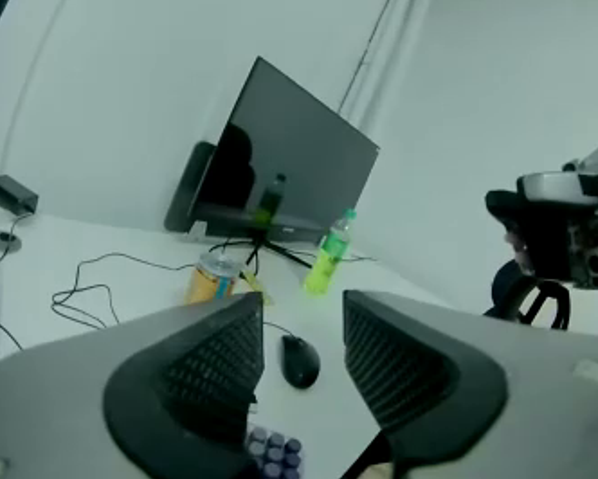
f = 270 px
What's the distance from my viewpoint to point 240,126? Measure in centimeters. roughly 51.7 cm
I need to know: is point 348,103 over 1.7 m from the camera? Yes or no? no
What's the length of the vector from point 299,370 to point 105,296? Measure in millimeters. roughly 313 mm
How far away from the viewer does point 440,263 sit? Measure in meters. roughly 1.132 m
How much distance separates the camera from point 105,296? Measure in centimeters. roughly 38.4 cm
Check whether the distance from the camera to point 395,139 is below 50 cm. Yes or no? no
